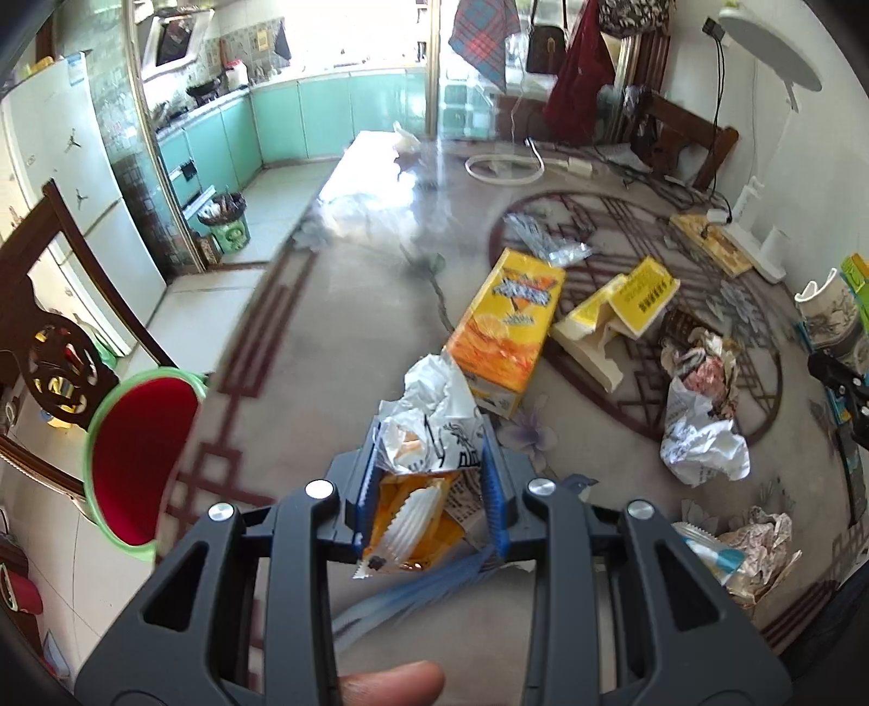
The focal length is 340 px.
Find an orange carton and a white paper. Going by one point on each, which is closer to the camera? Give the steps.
Orange carton: at (496, 344), depth ~ 21.5 cm
White paper: at (433, 430), depth ~ 10.1 cm
Compare the depths: 10.1 < 21.5
Answer: white paper
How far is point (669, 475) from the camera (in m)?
0.189
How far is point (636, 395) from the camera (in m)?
0.234
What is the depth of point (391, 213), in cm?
38.4
